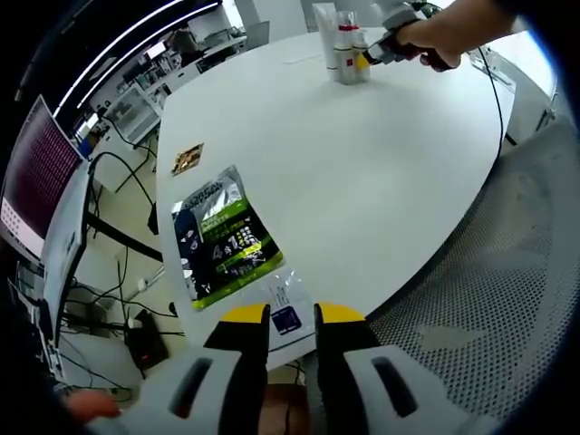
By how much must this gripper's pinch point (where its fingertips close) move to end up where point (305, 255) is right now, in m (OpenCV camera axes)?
(0.014, -0.015, 0.053)

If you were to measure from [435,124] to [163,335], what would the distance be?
1.56 meters

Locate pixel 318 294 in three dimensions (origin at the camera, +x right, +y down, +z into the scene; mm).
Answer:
(22, 67, 159)

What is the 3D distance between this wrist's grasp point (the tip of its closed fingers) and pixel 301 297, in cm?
4.3

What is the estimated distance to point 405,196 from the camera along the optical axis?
0.18m

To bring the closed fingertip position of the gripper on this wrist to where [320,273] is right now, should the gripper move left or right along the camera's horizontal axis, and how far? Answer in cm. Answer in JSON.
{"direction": "right", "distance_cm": 2.7}

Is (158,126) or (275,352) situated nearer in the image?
(275,352)

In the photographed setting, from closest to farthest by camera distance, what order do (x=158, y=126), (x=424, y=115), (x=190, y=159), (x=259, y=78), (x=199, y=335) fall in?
1. (x=199, y=335)
2. (x=424, y=115)
3. (x=190, y=159)
4. (x=259, y=78)
5. (x=158, y=126)

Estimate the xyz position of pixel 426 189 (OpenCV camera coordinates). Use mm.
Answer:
(151, -32, 177)

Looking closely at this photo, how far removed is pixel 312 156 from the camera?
232mm

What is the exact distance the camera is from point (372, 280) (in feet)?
0.50

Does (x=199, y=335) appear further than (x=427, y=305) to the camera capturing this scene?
Yes

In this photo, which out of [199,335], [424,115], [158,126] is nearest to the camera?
[199,335]

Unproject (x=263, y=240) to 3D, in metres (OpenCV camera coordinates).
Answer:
(-0.031, 0.023, 0.192)

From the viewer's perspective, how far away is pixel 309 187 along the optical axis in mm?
212

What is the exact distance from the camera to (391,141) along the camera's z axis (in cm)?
21.8

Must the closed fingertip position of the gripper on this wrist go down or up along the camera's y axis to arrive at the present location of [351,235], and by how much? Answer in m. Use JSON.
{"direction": "up", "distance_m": 0.034}

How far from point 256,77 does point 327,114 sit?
0.33 meters

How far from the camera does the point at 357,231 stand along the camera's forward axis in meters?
0.18

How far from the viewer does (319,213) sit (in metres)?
0.19

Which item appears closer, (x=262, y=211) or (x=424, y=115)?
(x=262, y=211)

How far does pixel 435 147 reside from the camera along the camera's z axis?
0.655 feet

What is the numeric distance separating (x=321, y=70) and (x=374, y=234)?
0.44 meters

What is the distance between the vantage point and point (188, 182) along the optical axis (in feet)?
0.89

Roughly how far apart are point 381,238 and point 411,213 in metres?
0.05

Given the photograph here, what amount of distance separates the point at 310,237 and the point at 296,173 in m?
0.08

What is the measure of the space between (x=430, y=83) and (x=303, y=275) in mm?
509
